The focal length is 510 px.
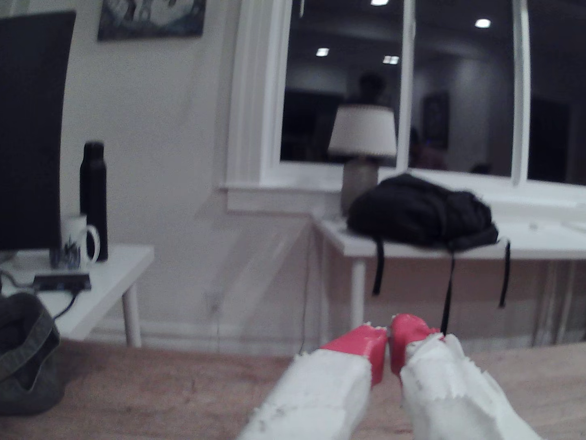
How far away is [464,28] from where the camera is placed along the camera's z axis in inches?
78.70

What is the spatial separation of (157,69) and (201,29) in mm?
237

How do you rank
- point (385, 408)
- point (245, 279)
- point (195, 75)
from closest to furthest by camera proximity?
point (385, 408), point (195, 75), point (245, 279)

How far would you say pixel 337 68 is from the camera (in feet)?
6.500

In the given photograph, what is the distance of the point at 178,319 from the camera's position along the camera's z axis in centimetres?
207.4

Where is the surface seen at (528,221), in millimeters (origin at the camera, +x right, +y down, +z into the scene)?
(1090, 3, 2146)

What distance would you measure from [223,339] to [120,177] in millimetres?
820

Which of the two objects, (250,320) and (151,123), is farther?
(250,320)

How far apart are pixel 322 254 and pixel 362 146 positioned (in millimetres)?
504

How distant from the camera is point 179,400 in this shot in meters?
0.475

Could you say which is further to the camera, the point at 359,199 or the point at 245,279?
the point at 245,279

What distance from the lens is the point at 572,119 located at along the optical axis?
210.4 cm

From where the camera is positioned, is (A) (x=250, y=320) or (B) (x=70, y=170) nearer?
(B) (x=70, y=170)

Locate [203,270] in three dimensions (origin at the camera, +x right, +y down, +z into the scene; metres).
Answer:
(-0.370, 0.207, 2.033)

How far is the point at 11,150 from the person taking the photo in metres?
0.668

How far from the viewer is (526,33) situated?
200.8 cm

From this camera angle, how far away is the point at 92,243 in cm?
98.6

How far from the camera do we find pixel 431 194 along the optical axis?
1.661 metres

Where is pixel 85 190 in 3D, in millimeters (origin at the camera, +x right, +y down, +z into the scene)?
(-446, -63, 974)

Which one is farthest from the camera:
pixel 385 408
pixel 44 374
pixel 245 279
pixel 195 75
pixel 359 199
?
pixel 245 279

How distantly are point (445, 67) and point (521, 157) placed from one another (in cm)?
55.2

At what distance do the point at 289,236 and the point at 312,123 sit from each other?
0.465m

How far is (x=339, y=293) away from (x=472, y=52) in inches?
48.05
